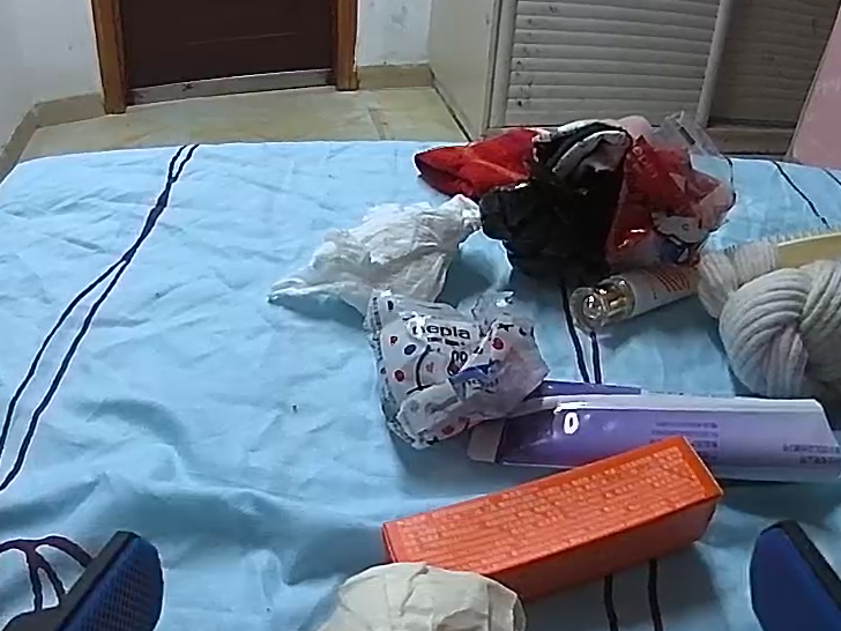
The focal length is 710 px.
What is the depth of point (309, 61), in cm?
236.1
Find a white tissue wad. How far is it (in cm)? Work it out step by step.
Location: (382, 268)
Edges: (275, 283), (467, 239)
Size in pixels = sqrt((467 - 275)^2 + (283 - 239)^2) = 197 px
Real size: about 8.1 cm
Distance = focal length * real size / size in pixels = 710 * 8.1 / 197 = 29.2 cm
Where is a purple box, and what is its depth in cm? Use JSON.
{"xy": [677, 421], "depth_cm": 21.6}
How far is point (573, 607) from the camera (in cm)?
18.5
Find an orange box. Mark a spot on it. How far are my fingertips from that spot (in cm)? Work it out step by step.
Where the fingertips would meet: at (448, 524), depth: about 13.1 cm
Orange box: at (549, 516), depth: about 18.2 cm
Ahead = object depth - fingertip depth = 18.2 - 13.1 = 5.1 cm
Right of the fingertips: about 2.6 cm
Down from the fingertips: about 1.2 cm
Distance = sqrt(ahead^2 + right^2 + down^2) = sqrt(5.1^2 + 2.6^2 + 1.2^2) = 5.8 cm
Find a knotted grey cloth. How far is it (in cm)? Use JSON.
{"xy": [815, 338], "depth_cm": 22.8}
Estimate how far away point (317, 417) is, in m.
0.237
